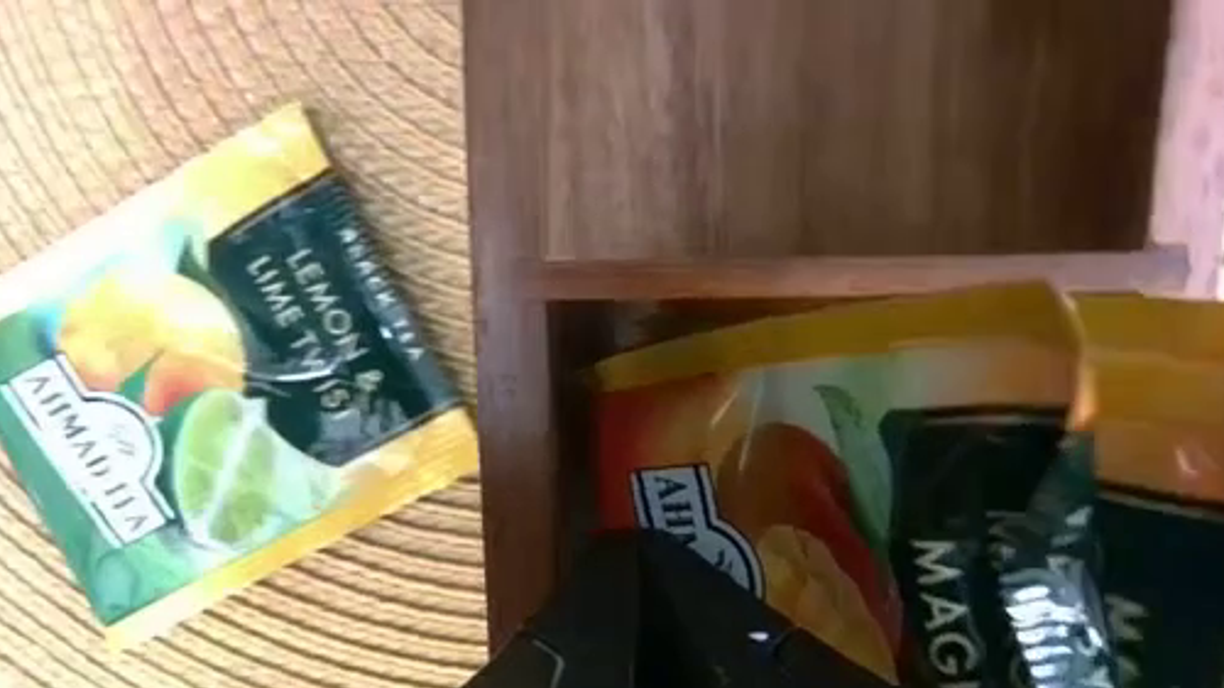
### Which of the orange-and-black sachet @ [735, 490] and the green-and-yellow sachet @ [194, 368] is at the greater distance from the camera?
The green-and-yellow sachet

